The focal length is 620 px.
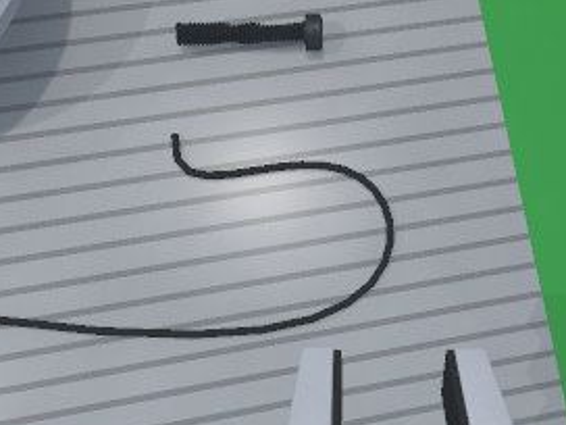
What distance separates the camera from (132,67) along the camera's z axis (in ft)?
0.934

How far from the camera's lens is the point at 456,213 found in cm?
26.9

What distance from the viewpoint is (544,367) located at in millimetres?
255

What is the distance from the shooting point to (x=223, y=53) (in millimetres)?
286

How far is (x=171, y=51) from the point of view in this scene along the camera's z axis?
0.939 feet

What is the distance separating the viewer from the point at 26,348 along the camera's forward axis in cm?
26.1

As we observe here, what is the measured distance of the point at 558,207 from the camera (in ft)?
0.884

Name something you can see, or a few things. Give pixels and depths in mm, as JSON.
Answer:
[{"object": "bolt", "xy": [252, 34], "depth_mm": 275}]
